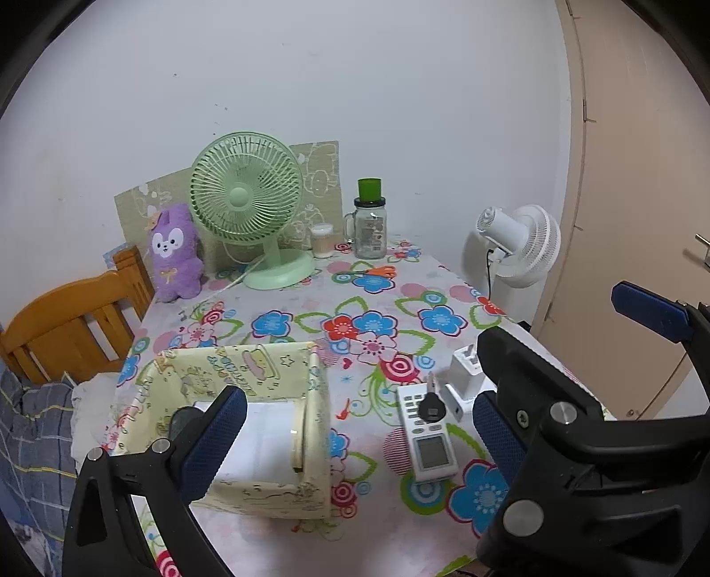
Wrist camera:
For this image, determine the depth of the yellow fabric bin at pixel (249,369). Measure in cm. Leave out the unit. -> 27.2
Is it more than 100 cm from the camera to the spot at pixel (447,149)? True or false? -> false
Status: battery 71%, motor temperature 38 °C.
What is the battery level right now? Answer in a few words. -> 71%
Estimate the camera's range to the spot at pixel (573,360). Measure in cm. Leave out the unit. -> 106.9
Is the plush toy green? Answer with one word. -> No
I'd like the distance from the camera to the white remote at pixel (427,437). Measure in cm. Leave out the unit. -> 25.3
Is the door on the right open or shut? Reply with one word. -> Shut
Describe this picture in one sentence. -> A gripper is held over a table with a flowered cloth, which has a green fan, a purple plush toy, a glass jar mug, a pale yellow bin and a white remote on it.
